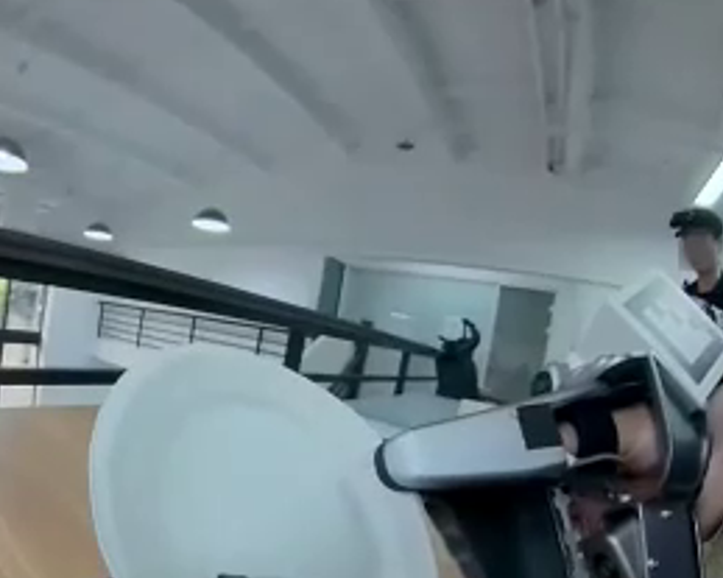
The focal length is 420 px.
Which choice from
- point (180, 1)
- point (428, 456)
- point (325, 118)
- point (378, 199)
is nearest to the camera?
point (428, 456)

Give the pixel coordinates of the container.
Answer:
(258, 487)

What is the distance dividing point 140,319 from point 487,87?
6.87 m

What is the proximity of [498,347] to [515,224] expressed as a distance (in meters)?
1.77

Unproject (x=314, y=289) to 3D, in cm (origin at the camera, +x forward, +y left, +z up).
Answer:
(685.6, 73.1, 0.8)

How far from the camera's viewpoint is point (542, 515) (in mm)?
193

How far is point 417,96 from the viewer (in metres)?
5.07

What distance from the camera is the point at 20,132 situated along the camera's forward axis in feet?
15.87

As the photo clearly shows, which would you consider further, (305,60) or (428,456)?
(305,60)

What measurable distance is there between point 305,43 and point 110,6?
196.0 centimetres

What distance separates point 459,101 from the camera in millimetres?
5007

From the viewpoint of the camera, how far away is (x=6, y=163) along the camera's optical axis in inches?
122.59

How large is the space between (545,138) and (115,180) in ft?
21.74

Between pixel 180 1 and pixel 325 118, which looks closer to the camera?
pixel 180 1

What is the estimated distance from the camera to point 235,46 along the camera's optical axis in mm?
4037

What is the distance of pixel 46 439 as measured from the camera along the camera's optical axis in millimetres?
374

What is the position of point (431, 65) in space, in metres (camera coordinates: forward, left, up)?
(4.403, -0.802, 2.233)

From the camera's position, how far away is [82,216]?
23.288ft
